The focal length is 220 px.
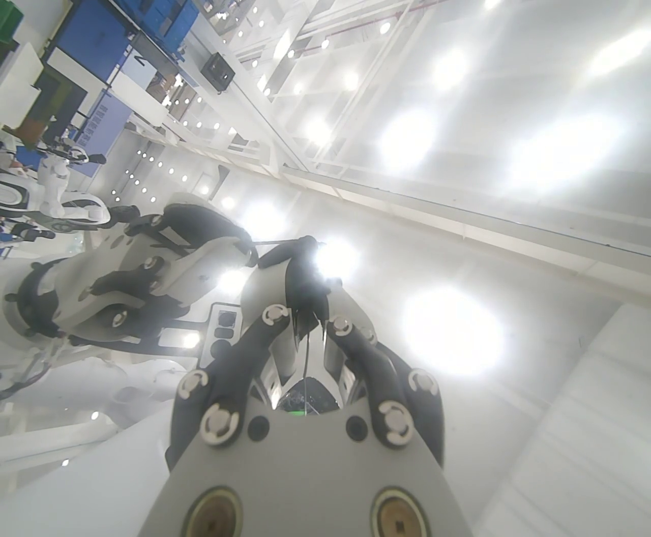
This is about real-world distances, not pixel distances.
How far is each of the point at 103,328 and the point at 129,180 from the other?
779.3cm

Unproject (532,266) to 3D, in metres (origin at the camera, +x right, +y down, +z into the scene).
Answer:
(1.877, -0.006, 1.947)

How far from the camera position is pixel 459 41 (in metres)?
3.23

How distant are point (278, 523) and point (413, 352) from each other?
2.42m

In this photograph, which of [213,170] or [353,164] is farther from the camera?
[213,170]

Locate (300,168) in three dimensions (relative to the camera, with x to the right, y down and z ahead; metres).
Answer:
(-0.192, -1.531, 3.513)

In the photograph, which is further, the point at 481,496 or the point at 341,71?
the point at 341,71

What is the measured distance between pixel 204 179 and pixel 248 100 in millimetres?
3267

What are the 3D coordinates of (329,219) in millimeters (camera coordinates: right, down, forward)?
(252, -743, 3545)

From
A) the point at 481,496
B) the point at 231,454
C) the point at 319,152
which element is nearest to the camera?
the point at 231,454

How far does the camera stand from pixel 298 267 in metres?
0.13

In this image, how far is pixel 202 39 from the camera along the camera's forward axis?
101.77 inches

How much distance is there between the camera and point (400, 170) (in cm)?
291.5

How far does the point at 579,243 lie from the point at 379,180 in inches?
77.95

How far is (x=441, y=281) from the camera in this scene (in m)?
2.33

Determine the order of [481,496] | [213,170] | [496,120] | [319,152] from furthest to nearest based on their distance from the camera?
1. [213,170]
2. [319,152]
3. [496,120]
4. [481,496]

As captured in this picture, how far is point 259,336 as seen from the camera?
0.09 meters

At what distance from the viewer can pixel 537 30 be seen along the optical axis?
2735mm

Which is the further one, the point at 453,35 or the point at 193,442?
the point at 453,35

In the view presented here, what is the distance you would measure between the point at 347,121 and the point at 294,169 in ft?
4.14

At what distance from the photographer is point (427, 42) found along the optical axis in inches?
137.11

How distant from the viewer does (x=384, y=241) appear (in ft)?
9.62

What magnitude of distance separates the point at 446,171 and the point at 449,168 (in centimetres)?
5.3
